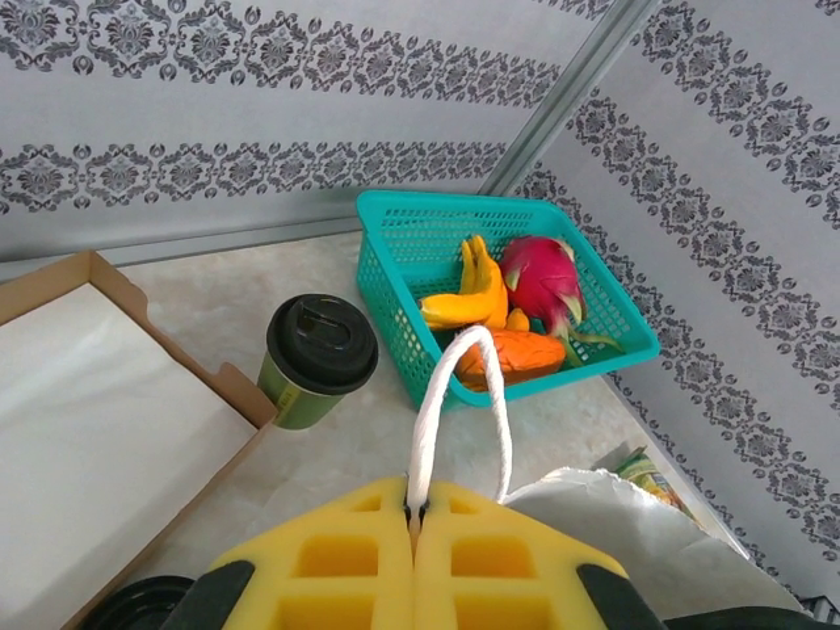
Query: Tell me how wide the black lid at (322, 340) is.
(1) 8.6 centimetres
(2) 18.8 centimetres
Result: 1
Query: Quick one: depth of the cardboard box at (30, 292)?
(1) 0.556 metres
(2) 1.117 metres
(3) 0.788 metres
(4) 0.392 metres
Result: 4
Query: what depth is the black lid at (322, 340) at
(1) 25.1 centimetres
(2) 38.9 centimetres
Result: 2
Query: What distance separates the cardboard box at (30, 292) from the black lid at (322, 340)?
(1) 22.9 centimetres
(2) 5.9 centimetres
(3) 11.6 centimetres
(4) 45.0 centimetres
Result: 1
